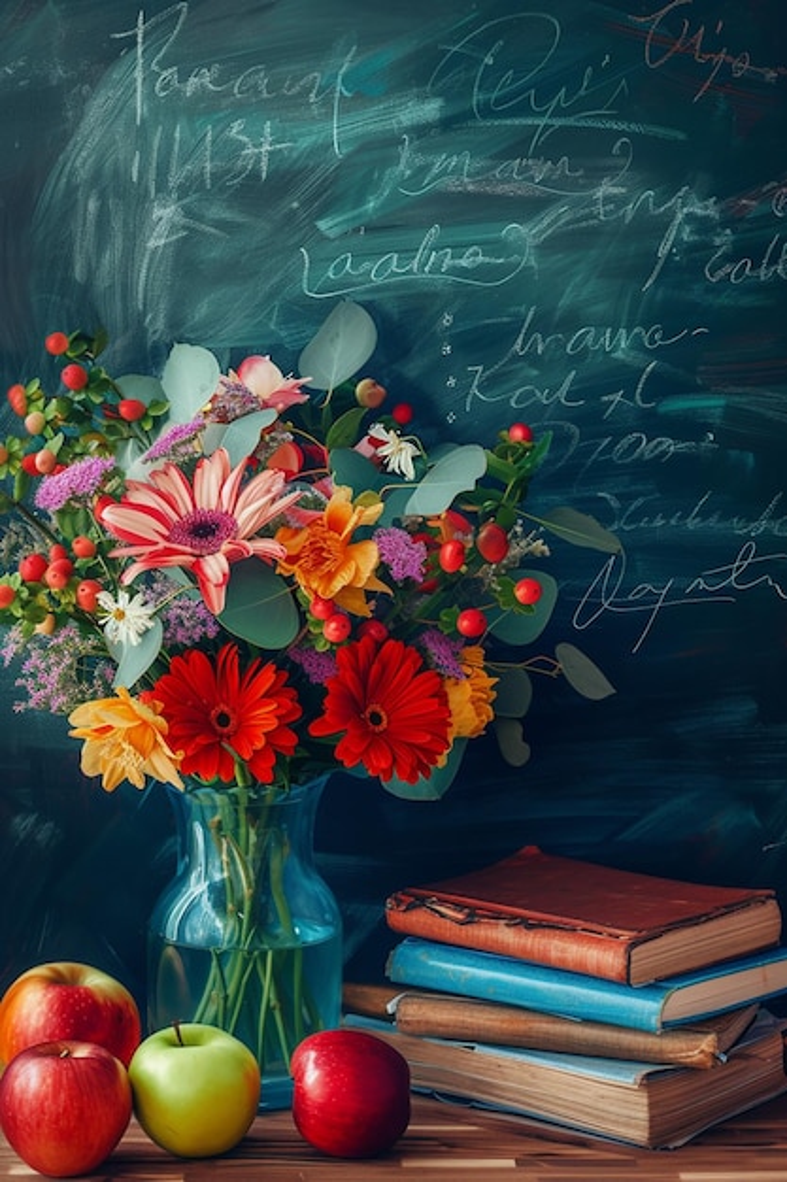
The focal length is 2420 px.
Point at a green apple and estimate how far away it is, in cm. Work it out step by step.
Location: (195, 1088)
Endpoints: (165, 1030), (225, 1150)
Apparent size = sqrt((225 - 165)**2 + (1150 - 1030)**2) = 134 px
Physical size ~ 7.6 cm
Depth = focal length * physical size / apparent size = 2420 * 7.6 / 134 = 137.3 cm
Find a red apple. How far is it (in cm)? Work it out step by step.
Location: (350, 1094)
Endpoints: (321, 1031), (376, 1154)
Apparent size = sqrt((376 - 321)**2 + (1154 - 1031)**2) = 135 px
Physical size ~ 7.6 cm
Depth = focal length * physical size / apparent size = 2420 * 7.6 / 135 = 136.2 cm
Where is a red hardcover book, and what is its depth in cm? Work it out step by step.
Location: (589, 918)
Endpoints: (385, 903), (778, 929)
Apparent size = sqrt((778 - 385)**2 + (929 - 903)**2) = 394 px
Physical size ~ 23.9 cm
Depth = focal length * physical size / apparent size = 2420 * 23.9 / 394 = 146.8 cm
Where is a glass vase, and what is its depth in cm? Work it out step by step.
Location: (250, 924)
Endpoints: (238, 788), (261, 1105)
Apparent size = sqrt((261 - 238)**2 + (1105 - 788)**2) = 318 px
Physical size ~ 18.9 cm
Depth = focal length * physical size / apparent size = 2420 * 18.9 / 318 = 143.8 cm
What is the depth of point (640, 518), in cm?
160.9
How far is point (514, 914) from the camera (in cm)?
146.3
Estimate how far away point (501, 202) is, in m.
1.603
